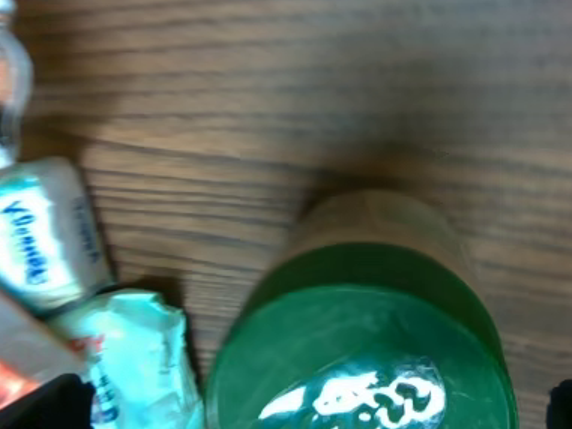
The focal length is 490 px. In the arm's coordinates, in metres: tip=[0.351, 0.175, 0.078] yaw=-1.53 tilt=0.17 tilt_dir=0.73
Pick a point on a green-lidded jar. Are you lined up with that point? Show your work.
Green-lidded jar: pixel (361, 404)
Going straight down, the gripper lands at: (331, 402)
Error right in the image ≈ 0.006 m
Error up in the image ≈ 0.000 m
Image right, in the arm's axes = (cos(yaw), sin(yaw)) = (cos(-1.53), sin(-1.53)) = (0.041, -0.999)
Image up, in the arm's axes = (-sin(yaw), cos(yaw)) = (0.999, 0.041)
Move = error right × image right + error up × image up = 0.006 × (0.041, -0.999) + 0.000 × (0.999, 0.041) = (0.000, -0.006) m
New position = tip + move = (0.351, 0.175) + (0.000, -0.006) = (0.351, 0.169) m
Distance to move = √(0.000² + (-0.006)²) = 0.006 m
Lined up (within 0.02 m)? 0.006 < 0.02, so yes
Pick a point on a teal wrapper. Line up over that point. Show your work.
Teal wrapper: pixel (120, 329)
Going straight down, the gripper lands at: (331, 402)
Error right in the image ≈ -0.084 m
Error up in the image ≈ -0.027 m (measured in the arm's xy plane; from this camera angle, the point appears above the landing spot)
Image right, in the arm's axes = (cos(yaw), sin(yaw)) = (cos(-1.53), sin(-1.53)) = (0.041, -0.999)
Image up, in the arm's axes = (-sin(yaw), cos(yaw)) = (0.999, 0.041)
Move = error right × image right + error up × image up = -0.084 × (0.041, -0.999) + (-0.027) × (0.999, 0.041) = (-0.030, 0.083) m
New position = tip + move = (0.351, 0.175) + (-0.030, 0.083) = (0.321, 0.258) m
Distance to move = √((-0.030)² + 0.083²) = 0.088 m
Lined up before moving (within 0.02 m)? 0.088 ≥ 0.02, so no
